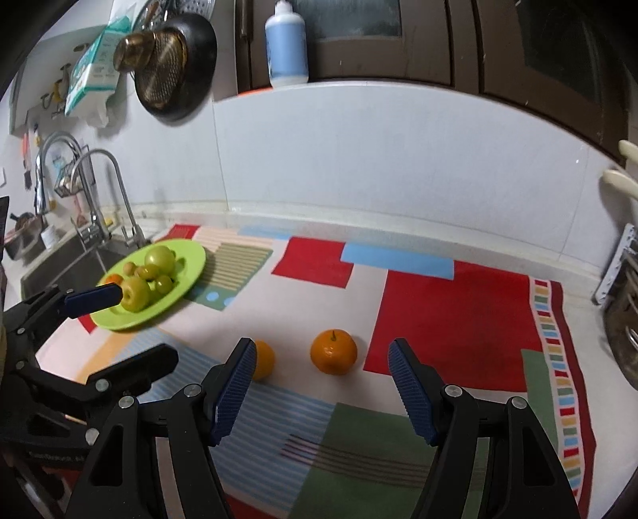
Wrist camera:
Prompt: Between the point at x=150, y=129 and the point at x=490, y=344, what's closest to the camera?
Response: The point at x=490, y=344.

Prompt: I'd like the distance from the camera to the point at x=197, y=91.
Response: About 28 centimeters.

Prompt: camera to the point at x=264, y=259 distance pls
Response: About 35 centimeters.

Prompt: From the camera's point of view, is the point at x=376, y=105 more than 10 centimeters away? Write 1 for yes and 0 for no.
Response: 1

Prompt: depth of the point at x=357, y=254
Response: About 34 centimeters.

Prompt: So is the point at x=160, y=134 further from the camera than 70 centimeters, would you say? Write 1 for yes and 0 for no.
Response: 0

Prompt: The point at x=357, y=254 from the point at x=490, y=344, distance?
Response: About 21 centimeters.

